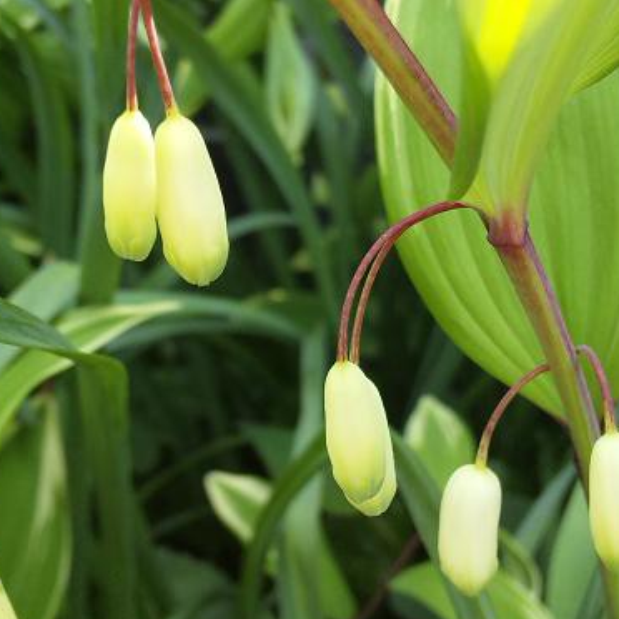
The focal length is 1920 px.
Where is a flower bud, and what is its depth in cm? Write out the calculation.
Location: (188, 202)
Edges: (173, 110), (202, 287)
Size in pixels = sqrt((202 - 173)**2 + (287 - 110)**2) = 179 px
Real size ~ 1.9 cm
Depth = focal length * real size / size in pixels = 1920 * 1.9 / 179 = 20.4 cm
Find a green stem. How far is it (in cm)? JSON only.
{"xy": [584, 441], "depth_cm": 22.4}
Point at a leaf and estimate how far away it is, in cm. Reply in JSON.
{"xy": [576, 190], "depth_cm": 26.4}
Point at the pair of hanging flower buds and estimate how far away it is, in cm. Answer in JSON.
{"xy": [163, 157], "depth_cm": 20.0}
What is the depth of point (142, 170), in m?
0.202
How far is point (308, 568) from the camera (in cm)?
31.9
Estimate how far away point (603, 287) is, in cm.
25.9
